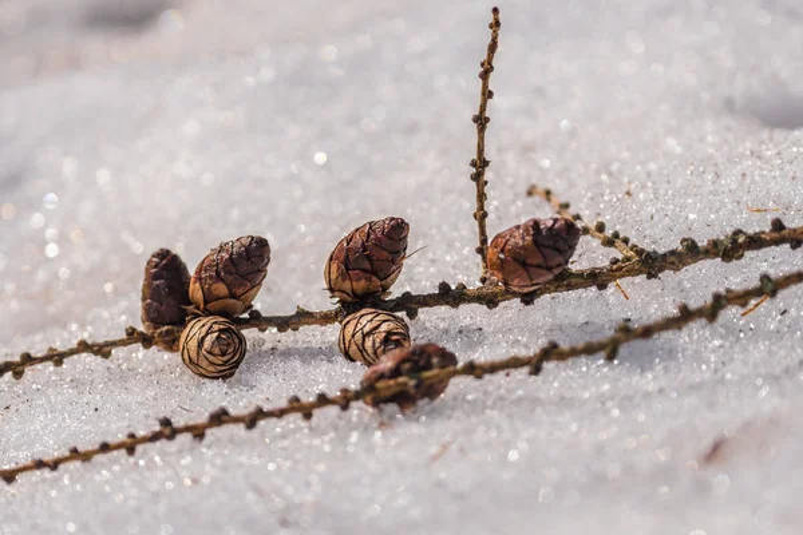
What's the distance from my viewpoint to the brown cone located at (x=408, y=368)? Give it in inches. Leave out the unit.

11.0

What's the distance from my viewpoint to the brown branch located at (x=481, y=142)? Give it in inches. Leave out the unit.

11.9

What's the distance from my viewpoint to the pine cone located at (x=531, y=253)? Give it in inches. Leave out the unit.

11.4

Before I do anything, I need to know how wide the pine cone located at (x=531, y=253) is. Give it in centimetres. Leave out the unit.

1.5

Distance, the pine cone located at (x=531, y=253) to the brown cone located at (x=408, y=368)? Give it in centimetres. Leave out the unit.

4.0

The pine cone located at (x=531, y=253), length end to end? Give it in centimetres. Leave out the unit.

2.3

